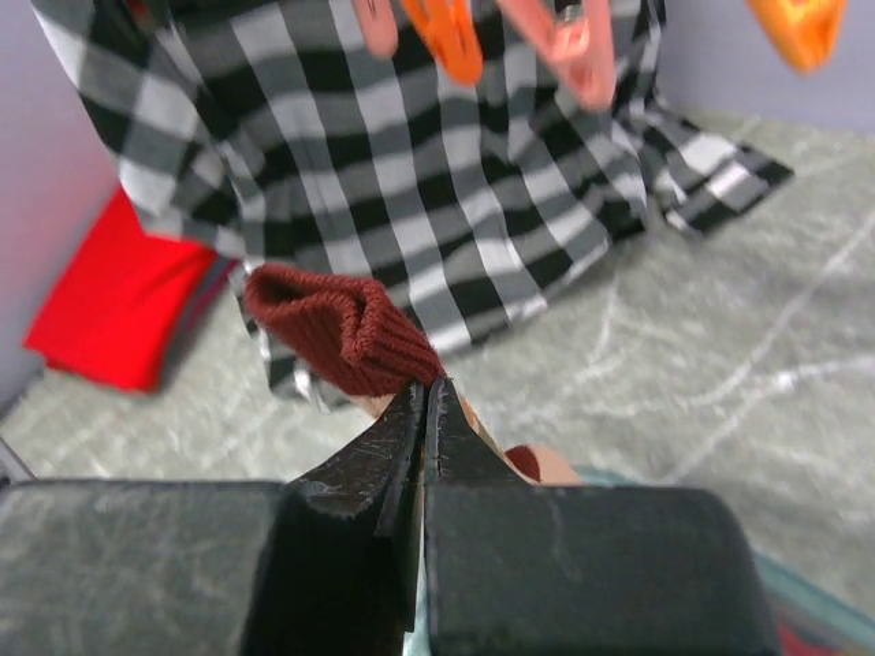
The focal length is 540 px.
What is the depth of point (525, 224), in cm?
55.4
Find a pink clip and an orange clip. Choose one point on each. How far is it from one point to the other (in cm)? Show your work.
Pink clip: pixel (372, 28), depth ≈ 22.4 cm
Orange clip: pixel (445, 26), depth ≈ 20.7 cm
Gap in the image plane ≈ 3.2 cm
Depth gap = 22.4 − 20.7 = 1.7 cm
Straight-line distance = √(gap in the image plane² + depth gap²) = √(3.2² + 1.7²) = 3.6 cm
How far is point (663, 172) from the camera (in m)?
0.532
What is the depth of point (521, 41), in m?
0.490
